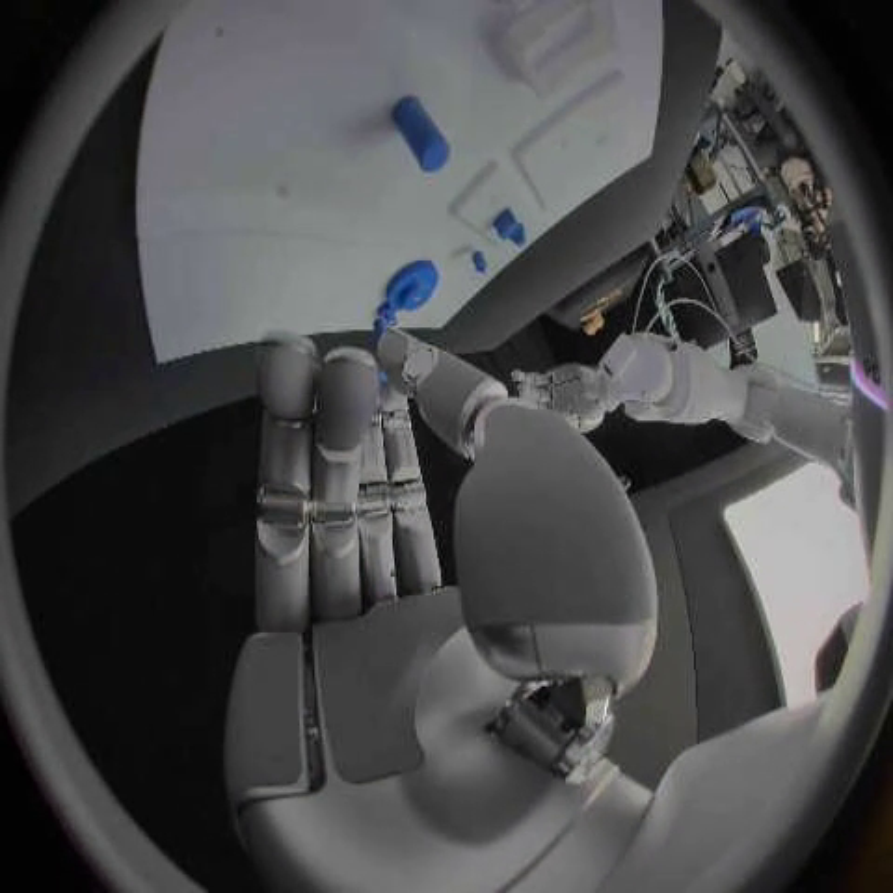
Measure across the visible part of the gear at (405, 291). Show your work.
Actual span: about 8.1 cm
Endpoints: (375, 311), (438, 270)
Span in pixels = sqrt((438 - 375)^2 + (311 - 270)^2) = 75 px
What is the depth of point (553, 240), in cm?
31.7
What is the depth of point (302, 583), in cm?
7.3
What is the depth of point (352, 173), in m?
0.11
